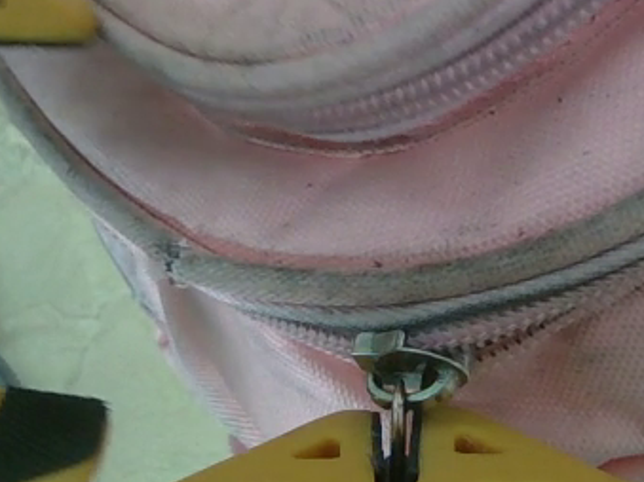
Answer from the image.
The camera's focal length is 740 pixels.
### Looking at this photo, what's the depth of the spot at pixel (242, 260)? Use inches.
That's 3.9 inches.

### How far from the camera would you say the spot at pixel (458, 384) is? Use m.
The depth is 0.093 metres.

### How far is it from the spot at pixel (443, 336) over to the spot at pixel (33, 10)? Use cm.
The distance is about 6.5 centimetres.

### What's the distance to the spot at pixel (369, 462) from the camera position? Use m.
0.078 metres, roughly.

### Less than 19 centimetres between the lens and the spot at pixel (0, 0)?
yes

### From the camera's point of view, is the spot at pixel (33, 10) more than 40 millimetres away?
yes

